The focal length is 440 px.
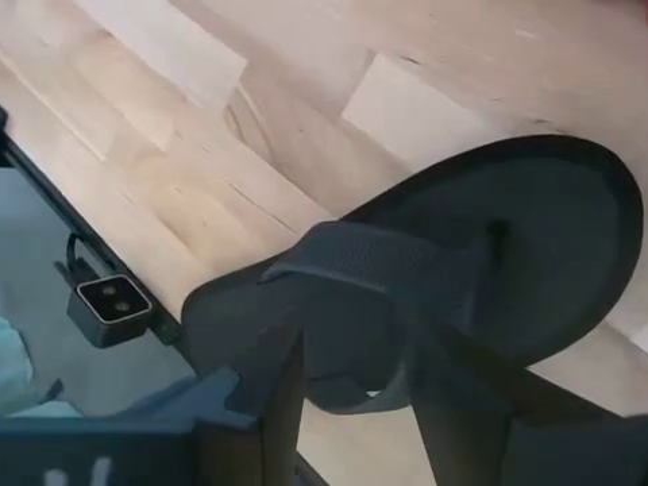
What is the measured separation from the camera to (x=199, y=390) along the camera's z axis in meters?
0.063

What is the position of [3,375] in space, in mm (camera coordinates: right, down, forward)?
(-1391, 577, 1848)

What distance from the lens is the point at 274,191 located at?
0.286m

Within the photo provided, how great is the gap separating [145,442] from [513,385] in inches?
2.13

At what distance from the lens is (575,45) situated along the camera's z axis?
20.2 cm

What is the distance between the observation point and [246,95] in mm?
289

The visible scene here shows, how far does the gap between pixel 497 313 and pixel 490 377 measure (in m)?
0.148

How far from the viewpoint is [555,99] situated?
20.8 centimetres

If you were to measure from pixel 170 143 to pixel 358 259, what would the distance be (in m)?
0.202

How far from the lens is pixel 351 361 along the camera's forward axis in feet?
0.744

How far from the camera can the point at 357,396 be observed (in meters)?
0.217

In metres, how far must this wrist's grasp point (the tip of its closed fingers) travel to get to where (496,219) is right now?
0.119

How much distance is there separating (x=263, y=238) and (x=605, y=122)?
0.200 m

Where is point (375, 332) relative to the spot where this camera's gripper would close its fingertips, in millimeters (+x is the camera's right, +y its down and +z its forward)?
(17, 26, 110)

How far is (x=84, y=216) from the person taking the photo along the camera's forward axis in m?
0.381

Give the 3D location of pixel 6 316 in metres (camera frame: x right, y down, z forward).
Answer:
(-1.519, 0.352, 2.039)

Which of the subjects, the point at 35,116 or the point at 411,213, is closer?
the point at 411,213

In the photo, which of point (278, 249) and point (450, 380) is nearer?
point (450, 380)

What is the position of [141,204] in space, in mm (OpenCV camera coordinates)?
(-146, -31, 346)

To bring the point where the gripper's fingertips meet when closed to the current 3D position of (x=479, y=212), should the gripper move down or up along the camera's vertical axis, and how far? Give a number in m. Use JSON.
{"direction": "up", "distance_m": 0.033}

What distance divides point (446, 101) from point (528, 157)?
57 millimetres

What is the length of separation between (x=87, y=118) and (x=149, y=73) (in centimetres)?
8.2

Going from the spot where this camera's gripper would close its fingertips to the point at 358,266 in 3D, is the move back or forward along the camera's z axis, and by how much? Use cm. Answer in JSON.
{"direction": "forward", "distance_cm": 8.3}

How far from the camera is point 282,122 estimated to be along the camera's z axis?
0.279 m

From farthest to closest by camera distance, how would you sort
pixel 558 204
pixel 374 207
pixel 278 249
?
pixel 278 249 > pixel 374 207 > pixel 558 204

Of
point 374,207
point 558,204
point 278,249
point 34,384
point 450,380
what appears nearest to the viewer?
point 450,380
